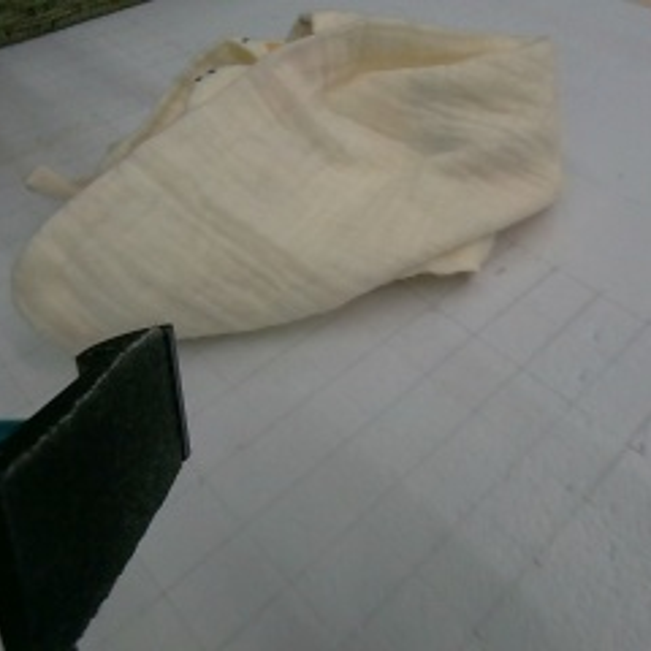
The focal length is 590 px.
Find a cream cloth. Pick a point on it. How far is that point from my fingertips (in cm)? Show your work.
Where the fingertips would meet: pixel (436, 359), depth ≈ 11.2 cm
Cream cloth: pixel (329, 169), depth ≈ 20.5 cm
Ahead = object depth − fingertip depth = 20.5 − 11.2 = 9.3 cm
Right of the fingertips ≈ -3.0 cm
Down from the fingertips ≈ -6.0 cm
Total distance = √(ahead² + right² + down²) = √(9.3² + (-3.0)² + (-6.0)²) = 11.5 cm
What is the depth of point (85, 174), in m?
0.259
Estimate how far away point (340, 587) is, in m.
0.146
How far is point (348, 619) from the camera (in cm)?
14.1
